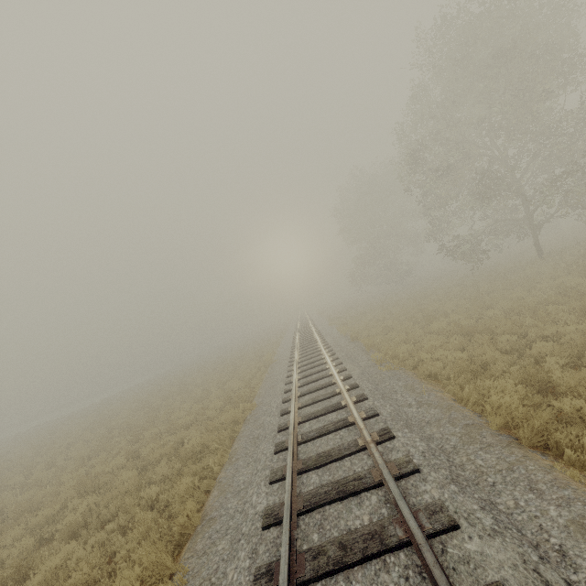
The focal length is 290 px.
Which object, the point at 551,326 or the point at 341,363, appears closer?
the point at 551,326

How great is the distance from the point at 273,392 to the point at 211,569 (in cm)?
797

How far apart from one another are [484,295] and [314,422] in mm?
13650

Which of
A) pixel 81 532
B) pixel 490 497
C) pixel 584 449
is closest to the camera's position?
pixel 490 497

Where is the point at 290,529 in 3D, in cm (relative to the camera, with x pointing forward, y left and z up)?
(391, 3, -316)

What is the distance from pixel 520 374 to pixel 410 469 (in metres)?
3.69

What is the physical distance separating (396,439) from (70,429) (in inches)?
1201

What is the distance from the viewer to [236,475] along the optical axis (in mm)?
6555

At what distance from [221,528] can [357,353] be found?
30.7 feet

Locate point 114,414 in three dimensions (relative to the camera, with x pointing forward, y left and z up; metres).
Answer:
(24.31, 14.78, -10.07)

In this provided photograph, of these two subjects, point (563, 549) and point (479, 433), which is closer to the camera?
point (563, 549)

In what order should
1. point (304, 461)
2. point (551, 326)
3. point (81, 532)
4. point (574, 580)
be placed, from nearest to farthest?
point (574, 580), point (304, 461), point (81, 532), point (551, 326)

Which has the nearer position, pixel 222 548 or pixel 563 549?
pixel 563 549

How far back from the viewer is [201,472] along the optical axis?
7.86 meters

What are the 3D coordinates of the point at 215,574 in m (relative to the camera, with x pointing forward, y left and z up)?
(4.08, 1.08, -3.92)

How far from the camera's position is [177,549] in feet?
17.9

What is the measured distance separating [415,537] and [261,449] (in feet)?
15.8

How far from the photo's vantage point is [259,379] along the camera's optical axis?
645 inches

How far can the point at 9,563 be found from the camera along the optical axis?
6777mm

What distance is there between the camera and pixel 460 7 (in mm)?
17078

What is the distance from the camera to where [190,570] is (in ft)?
14.3
